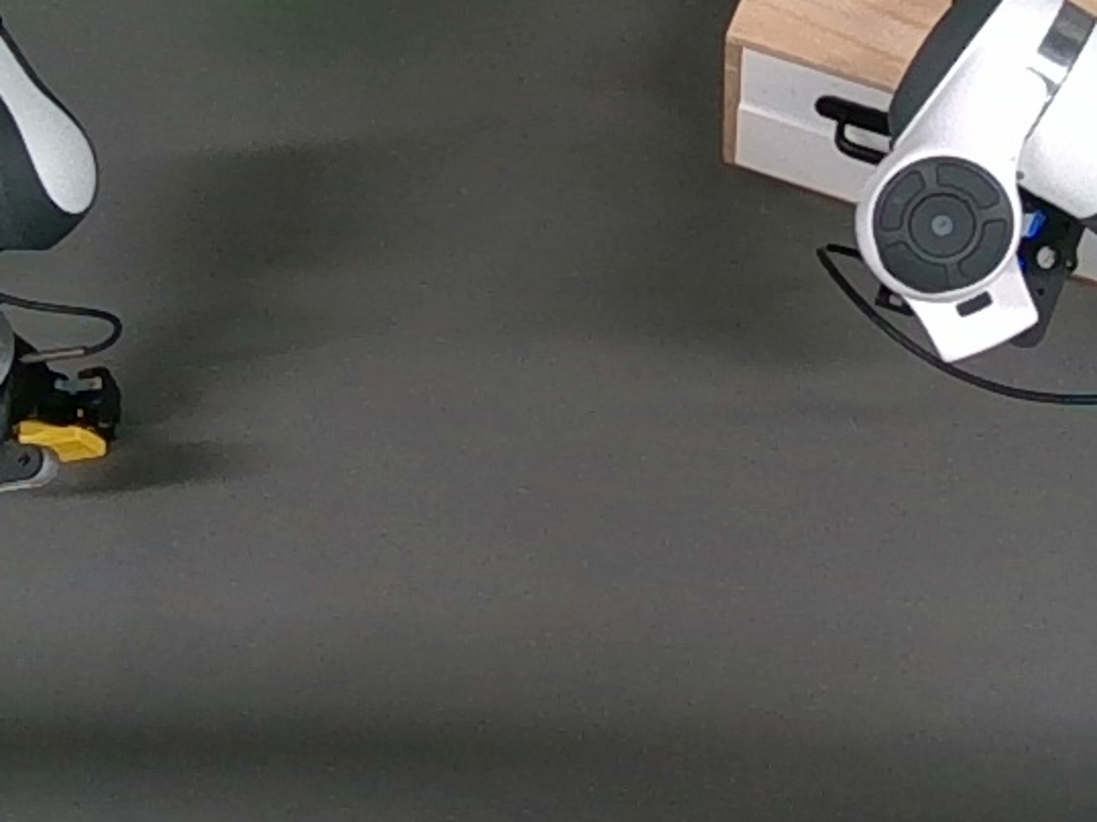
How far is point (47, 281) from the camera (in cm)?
114.3
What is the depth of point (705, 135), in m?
1.164
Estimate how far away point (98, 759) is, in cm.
99.8
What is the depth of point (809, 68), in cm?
96.4
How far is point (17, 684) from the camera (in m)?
1.020
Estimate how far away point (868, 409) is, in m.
1.075
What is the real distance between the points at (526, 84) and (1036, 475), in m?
0.551
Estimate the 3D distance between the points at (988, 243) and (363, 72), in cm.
72.4
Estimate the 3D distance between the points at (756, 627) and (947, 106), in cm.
50.2
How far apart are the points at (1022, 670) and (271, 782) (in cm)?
57.0
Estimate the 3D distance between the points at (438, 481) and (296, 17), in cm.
46.3
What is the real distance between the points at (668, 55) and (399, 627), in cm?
54.6
